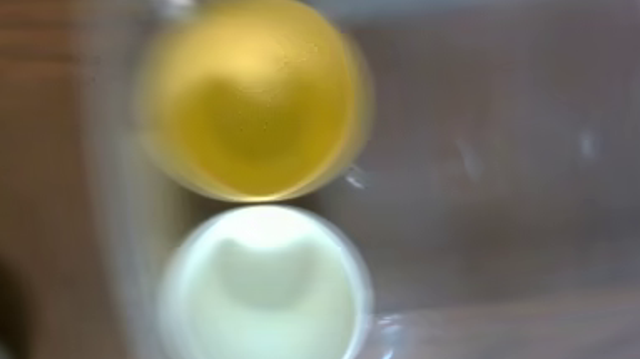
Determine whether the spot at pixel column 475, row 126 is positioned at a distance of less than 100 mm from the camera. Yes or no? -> No.
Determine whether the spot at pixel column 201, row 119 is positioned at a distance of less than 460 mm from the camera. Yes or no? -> Yes.
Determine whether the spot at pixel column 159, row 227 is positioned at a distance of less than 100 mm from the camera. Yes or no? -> No.
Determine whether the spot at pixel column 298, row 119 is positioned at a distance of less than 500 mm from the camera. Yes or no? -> Yes.
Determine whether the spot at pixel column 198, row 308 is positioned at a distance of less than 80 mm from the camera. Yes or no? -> No.
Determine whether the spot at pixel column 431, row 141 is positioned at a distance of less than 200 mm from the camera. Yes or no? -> No.
